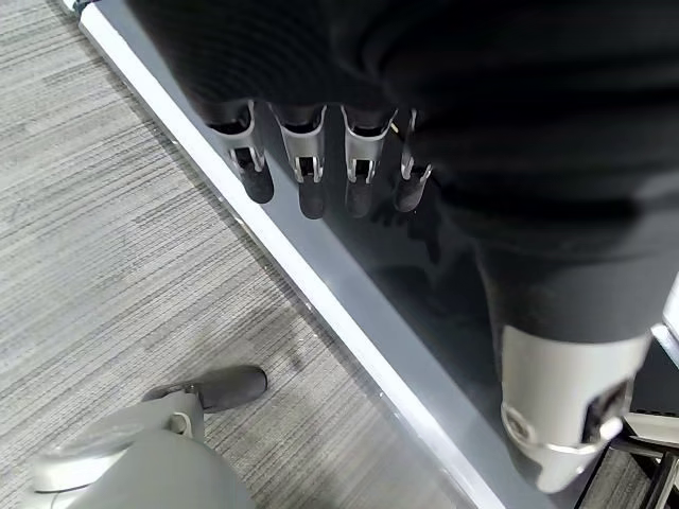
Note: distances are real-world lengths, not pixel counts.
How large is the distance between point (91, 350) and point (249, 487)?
303 millimetres

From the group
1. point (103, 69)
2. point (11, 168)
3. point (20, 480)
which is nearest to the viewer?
point (20, 480)

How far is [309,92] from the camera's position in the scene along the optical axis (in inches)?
2.89

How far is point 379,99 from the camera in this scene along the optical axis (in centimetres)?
7.4

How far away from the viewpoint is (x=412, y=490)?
1.807 ft

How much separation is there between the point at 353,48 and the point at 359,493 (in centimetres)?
61.1

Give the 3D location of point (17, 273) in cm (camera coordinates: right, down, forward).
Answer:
(-47.3, 0.0, 47.6)

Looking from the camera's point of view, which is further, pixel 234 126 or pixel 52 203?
pixel 52 203

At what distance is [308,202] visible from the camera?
0.19 m

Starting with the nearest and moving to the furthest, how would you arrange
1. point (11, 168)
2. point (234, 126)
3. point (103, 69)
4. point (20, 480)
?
1. point (234, 126)
2. point (20, 480)
3. point (11, 168)
4. point (103, 69)

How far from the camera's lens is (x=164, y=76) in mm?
454

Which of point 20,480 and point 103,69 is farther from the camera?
point 103,69

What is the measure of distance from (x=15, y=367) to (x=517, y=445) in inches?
24.52

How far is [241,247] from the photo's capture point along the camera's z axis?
0.57 m

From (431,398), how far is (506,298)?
416 millimetres

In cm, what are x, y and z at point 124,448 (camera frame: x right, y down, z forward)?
(-16.1, 12.7, 24.1)

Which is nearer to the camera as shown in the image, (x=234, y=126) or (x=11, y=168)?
(x=234, y=126)

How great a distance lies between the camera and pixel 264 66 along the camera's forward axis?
0.220 ft

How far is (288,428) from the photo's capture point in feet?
1.71

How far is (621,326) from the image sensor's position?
59 millimetres

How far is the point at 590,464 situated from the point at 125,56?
0.88 meters

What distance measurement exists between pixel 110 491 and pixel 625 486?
88.8 centimetres

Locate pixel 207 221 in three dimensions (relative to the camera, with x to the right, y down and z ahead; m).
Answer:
(-0.235, -0.088, 0.562)
